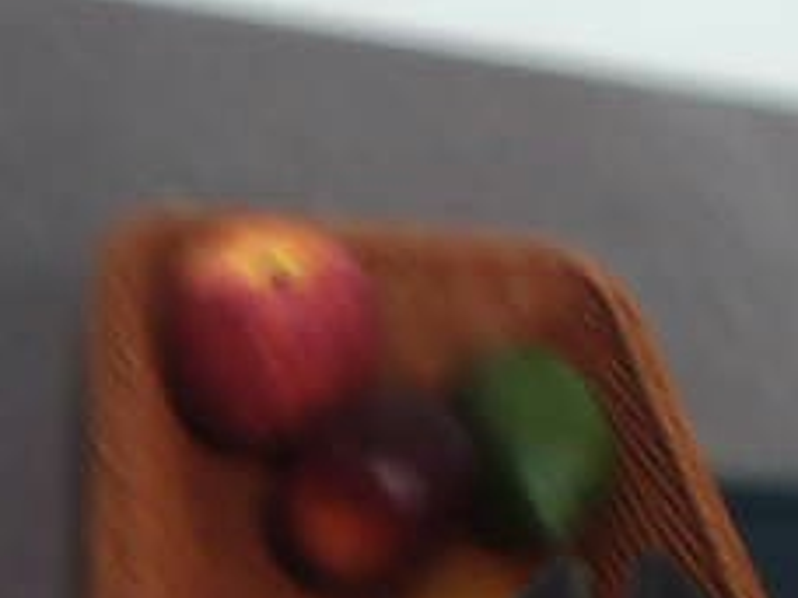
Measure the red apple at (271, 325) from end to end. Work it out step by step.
Physical size ≈ 7.9 cm
Edge pixels: (271, 218), (271, 445)
Size in pixels = 445 − 218 = 227 px
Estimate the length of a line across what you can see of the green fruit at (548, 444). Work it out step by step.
Physical size ≈ 4.3 cm
Edge pixels: (484, 454), (609, 436)
Size in pixels = √((609 − 484)² + (454 − 436)²) = 126 px
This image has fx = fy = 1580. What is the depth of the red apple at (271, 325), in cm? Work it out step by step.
Depth = focal length × physical size / size in pixels = 1580 × 7.9 / 227 = 55.0 cm
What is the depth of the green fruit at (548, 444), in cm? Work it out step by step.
Depth = focal length × physical size / size in pixels = 1580 × 4.3 / 126 = 53.9 cm
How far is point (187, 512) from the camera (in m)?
0.510
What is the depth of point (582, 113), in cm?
86.8
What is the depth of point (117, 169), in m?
0.689
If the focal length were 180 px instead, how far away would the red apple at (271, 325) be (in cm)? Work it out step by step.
Depth = focal length × physical size / size in pixels = 180 × 7.9 / 227 = 6.3 cm
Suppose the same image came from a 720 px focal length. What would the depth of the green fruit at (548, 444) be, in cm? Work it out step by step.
Depth = focal length × physical size / size in pixels = 720 × 4.3 / 126 = 24.6 cm
